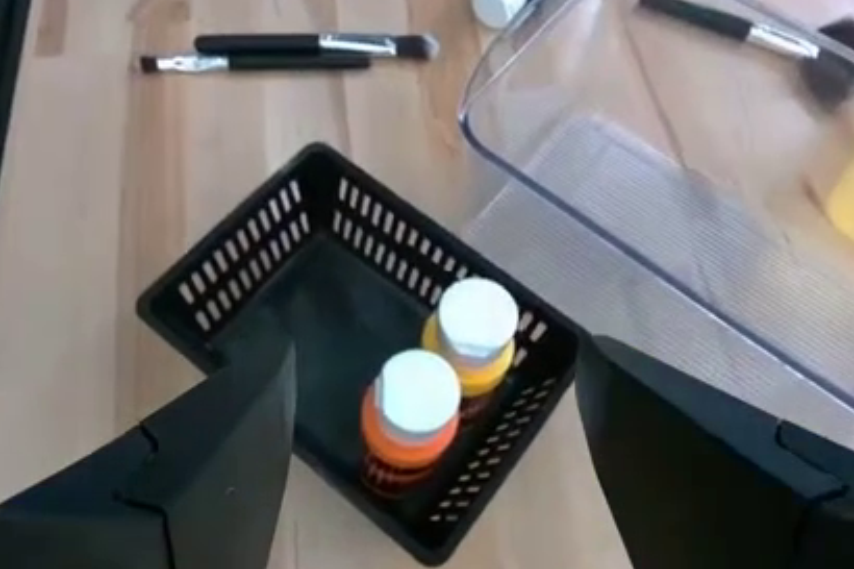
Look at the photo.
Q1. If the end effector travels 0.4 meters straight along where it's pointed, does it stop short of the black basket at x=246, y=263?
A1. No.

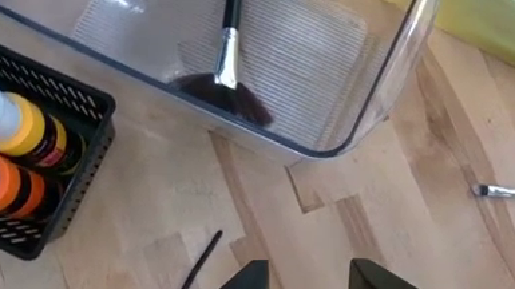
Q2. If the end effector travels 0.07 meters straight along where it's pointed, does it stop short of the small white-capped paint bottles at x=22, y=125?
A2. Yes.

